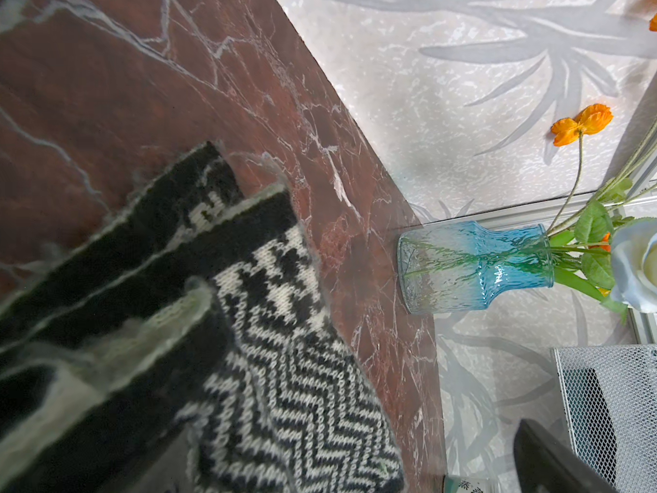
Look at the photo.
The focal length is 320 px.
1. What is the lateral distance, with direction, from the gripper tips to the scarf at column 283, row 416 (m)?
0.034 m to the left.
2. how far till the fingertips are even with the scarf at column 283, row 416
Give it in m.
0.046 m.
